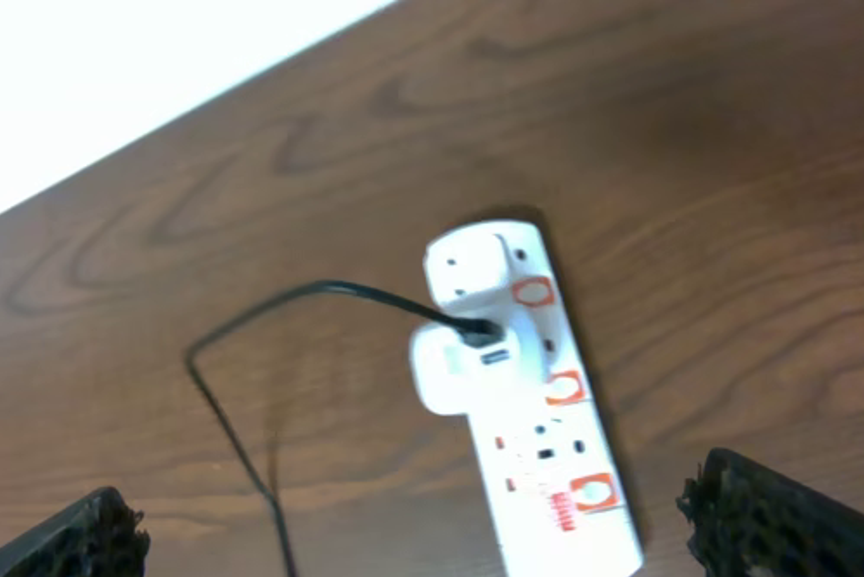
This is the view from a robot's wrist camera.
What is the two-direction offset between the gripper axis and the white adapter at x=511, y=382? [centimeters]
Move 5.7 cm to the right and 7.5 cm down.
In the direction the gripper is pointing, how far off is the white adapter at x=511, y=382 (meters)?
Roughly 0.163 m.
